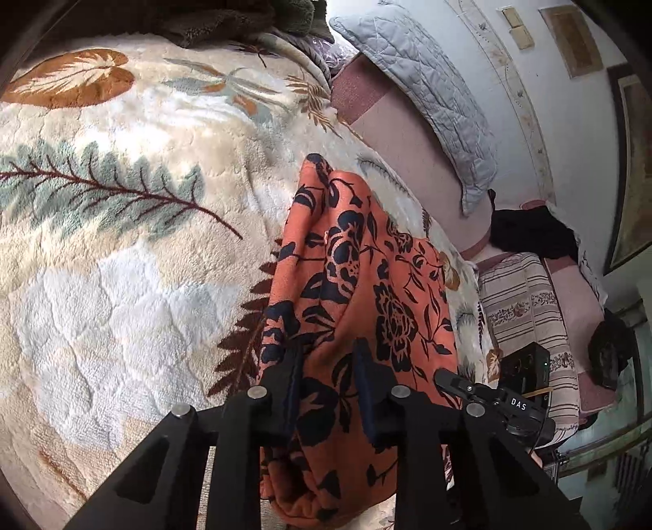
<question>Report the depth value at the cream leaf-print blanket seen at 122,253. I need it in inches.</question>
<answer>3.7 inches</answer>
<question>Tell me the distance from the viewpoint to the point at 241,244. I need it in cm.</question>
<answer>15.3 centimeters</answer>
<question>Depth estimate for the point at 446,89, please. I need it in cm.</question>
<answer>37.6 centimeters</answer>
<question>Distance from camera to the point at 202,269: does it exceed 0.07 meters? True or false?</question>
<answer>True</answer>
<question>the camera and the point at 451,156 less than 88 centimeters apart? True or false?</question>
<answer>True</answer>
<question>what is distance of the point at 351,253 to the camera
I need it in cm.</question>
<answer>14.8 centimeters</answer>
